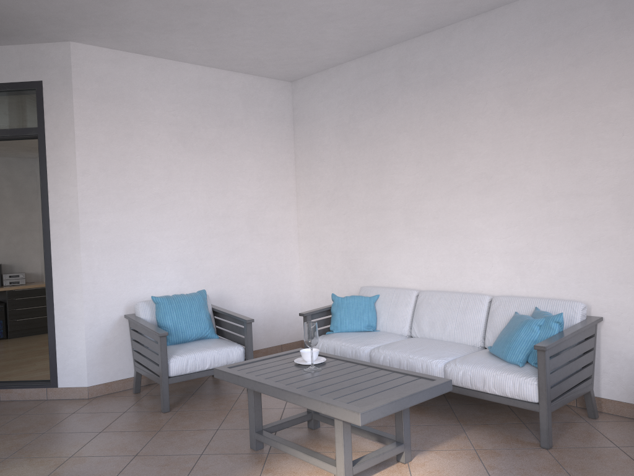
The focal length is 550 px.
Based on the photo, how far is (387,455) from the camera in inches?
115

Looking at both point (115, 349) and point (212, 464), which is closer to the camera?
point (212, 464)

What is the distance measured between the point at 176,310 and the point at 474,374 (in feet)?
7.93

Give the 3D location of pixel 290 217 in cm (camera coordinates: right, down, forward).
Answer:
(-28, -22, 591)

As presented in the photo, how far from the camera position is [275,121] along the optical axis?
580 cm

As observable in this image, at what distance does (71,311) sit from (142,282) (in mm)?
608

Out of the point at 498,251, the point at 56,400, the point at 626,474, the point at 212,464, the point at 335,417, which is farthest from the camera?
the point at 56,400

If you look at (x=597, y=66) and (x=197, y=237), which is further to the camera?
(x=197, y=237)

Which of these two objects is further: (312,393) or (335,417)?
(312,393)

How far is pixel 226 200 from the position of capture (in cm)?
538

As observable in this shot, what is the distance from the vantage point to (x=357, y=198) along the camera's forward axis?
5281 mm

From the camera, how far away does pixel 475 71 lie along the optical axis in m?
4.27

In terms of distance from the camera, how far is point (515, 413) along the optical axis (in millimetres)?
3737

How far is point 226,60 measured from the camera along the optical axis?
509 centimetres

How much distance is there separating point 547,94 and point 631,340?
1.74 meters

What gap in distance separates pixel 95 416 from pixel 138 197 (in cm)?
183

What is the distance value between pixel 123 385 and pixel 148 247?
47.1 inches

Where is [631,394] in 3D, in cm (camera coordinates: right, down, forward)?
(203, 101, 353)

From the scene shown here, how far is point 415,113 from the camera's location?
4.72 meters

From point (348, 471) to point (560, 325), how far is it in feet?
5.24

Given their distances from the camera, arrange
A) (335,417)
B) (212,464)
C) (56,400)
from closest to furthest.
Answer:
1. (335,417)
2. (212,464)
3. (56,400)

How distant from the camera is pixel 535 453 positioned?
10.1ft

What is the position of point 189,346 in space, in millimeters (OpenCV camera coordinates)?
(-1016, 863, 4363)
